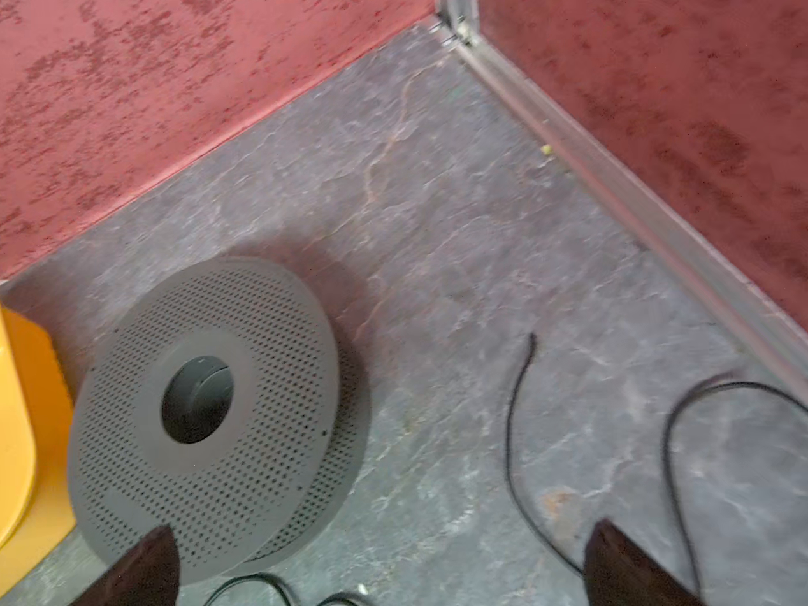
Quick check: fingertips to the spool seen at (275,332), along the approach axis, how far (centimeters)? Roughly is fine. 18
Checking alignment with the spool: does the arm go left or right? left
